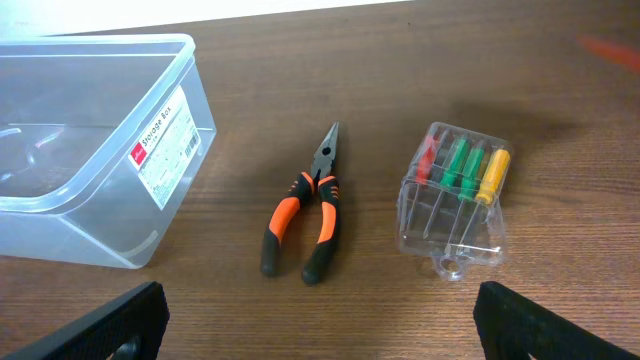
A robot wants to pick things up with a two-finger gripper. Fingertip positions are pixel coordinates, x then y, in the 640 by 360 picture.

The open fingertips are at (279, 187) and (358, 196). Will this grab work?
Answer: Yes

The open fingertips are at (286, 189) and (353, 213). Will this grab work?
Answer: Yes

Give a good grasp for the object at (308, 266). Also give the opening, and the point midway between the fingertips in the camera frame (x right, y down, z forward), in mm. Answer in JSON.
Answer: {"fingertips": [[285, 185], [354, 200]], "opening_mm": 63, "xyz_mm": [2, 12, 277]}

